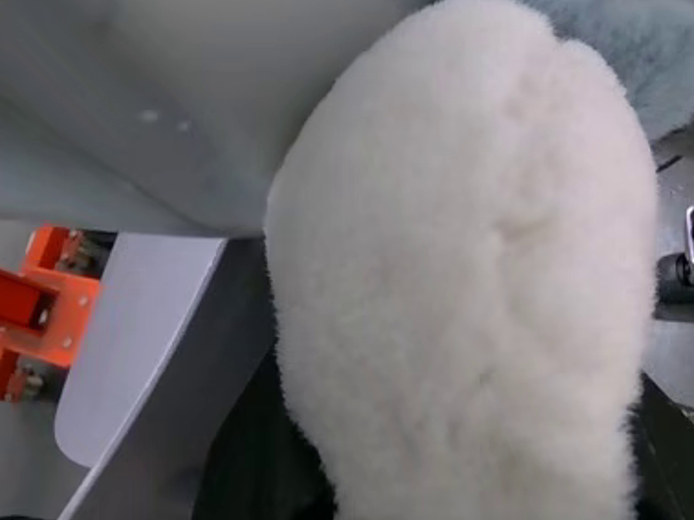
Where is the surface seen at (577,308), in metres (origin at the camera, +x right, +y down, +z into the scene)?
(0.019, 0.004, 0.058)

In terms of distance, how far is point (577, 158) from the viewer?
60 mm

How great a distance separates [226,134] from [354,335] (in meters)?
0.031

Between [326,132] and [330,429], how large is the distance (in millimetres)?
26

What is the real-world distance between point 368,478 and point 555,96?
36mm

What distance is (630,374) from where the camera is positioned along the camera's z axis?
6.2 centimetres

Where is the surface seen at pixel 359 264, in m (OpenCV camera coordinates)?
(0.001, 0.000, 0.061)

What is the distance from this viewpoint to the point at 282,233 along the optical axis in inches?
2.61

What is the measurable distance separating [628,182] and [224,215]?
0.136 ft

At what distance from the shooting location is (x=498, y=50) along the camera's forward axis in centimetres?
6.3

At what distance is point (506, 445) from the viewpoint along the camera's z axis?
0.058 m

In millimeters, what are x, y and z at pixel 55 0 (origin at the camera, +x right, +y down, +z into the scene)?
(-30, -26, 72)

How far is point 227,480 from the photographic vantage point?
6.3cm

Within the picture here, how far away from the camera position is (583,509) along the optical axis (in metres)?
0.058

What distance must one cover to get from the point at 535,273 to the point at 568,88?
18 millimetres

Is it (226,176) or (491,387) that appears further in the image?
(226,176)

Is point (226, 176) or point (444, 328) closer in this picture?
point (444, 328)

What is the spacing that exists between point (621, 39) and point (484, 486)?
0.048m

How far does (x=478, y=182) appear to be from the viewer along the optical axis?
5.8 cm

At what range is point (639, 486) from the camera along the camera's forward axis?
0.061 meters
